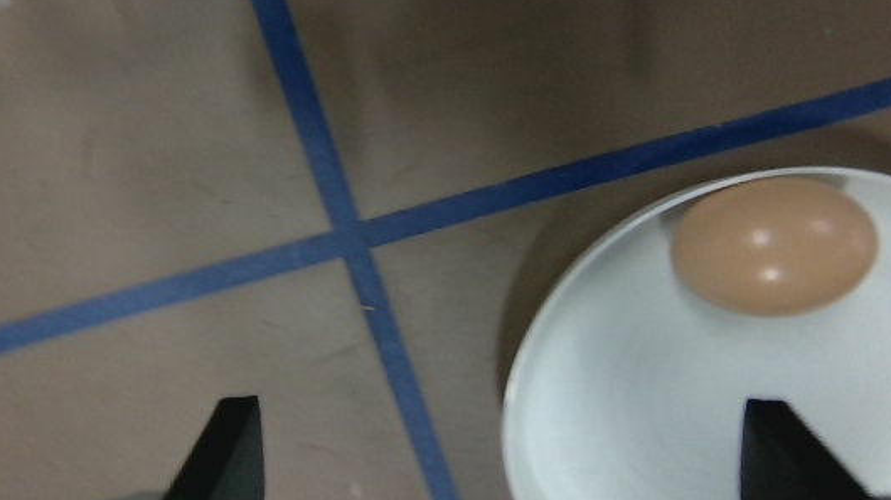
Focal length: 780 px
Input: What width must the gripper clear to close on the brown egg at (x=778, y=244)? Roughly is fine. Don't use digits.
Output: four centimetres
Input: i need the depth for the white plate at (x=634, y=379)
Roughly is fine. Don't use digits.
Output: twenty-eight centimetres
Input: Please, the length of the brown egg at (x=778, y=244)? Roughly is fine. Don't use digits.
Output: six centimetres
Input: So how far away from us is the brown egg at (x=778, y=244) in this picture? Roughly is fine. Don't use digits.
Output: twenty-three centimetres
